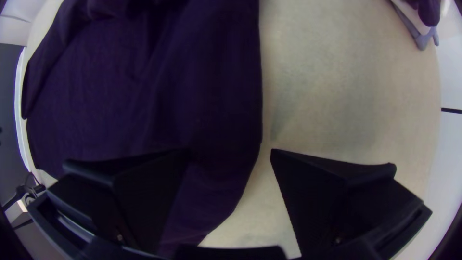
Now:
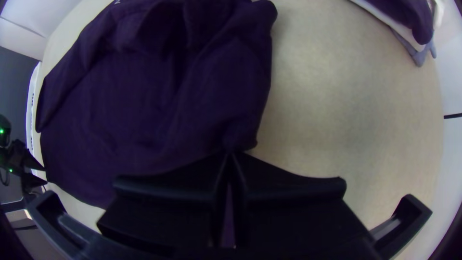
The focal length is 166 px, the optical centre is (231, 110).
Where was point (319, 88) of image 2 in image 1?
[316, 56]
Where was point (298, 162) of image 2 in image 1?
[291, 136]
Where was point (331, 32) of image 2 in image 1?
[330, 0]
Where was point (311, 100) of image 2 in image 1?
[306, 69]
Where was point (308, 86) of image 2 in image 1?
[303, 53]
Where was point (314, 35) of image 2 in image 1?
[310, 1]
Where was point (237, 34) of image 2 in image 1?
out of view
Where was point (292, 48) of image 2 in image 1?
[286, 12]
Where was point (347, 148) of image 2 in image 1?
[345, 124]
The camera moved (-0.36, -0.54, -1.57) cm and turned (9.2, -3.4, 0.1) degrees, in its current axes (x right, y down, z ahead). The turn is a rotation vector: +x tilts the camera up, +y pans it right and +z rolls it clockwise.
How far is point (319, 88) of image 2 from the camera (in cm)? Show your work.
Match in image 1: (316, 56)
Lens distortion: too large to triangulate
Depth ≈ 13.6 cm
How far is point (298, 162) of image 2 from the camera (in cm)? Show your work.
Match in image 1: (291, 136)
Lens distortion: too large to triangulate
Depth ≈ 13.3 cm
